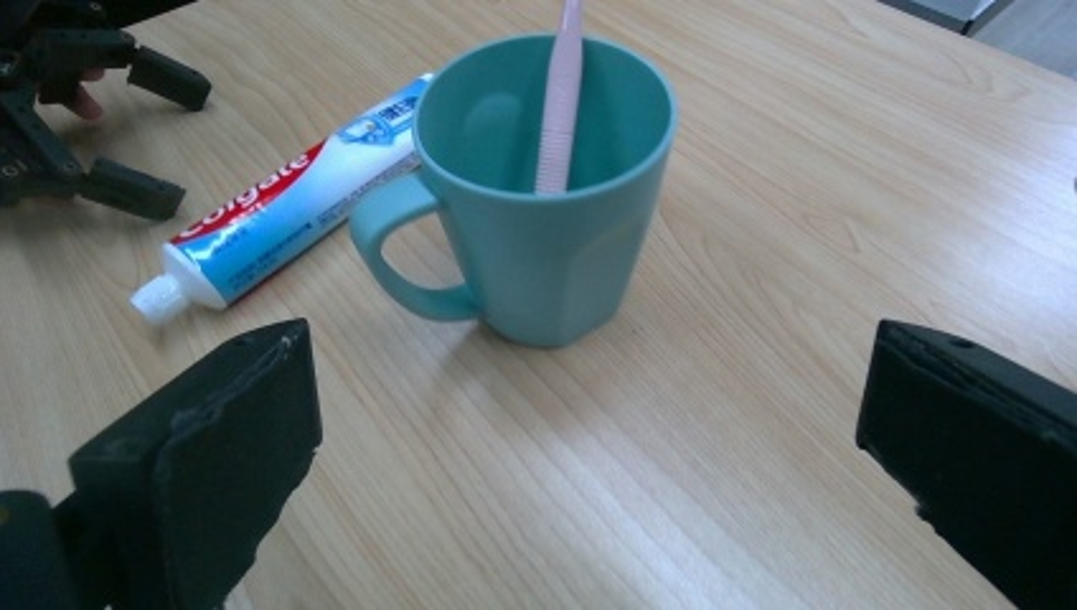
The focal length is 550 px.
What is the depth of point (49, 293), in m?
0.274
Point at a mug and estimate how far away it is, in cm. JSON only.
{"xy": [544, 247], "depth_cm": 17.7}
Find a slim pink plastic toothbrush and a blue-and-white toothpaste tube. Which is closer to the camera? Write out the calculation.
Slim pink plastic toothbrush: pixel (567, 59), depth ≈ 20.0 cm
Blue-and-white toothpaste tube: pixel (229, 250), depth ≈ 24.6 cm
Comparison: 20.0 < 24.6
Closer: slim pink plastic toothbrush
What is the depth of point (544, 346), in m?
0.245
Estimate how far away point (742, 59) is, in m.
0.361
